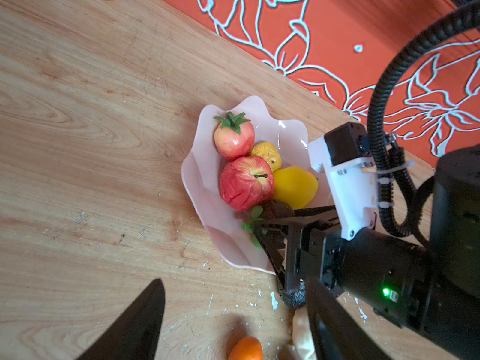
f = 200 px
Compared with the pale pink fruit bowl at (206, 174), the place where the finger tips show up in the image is lower.
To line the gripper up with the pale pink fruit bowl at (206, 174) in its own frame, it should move 0.04 metres left and 0.04 metres down.
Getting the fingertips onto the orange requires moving 0.01 metres right, 0.16 metres down and 0.05 metres forward.
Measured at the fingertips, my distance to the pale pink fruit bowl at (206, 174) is 0.19 metres.
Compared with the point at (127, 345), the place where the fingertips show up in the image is higher.
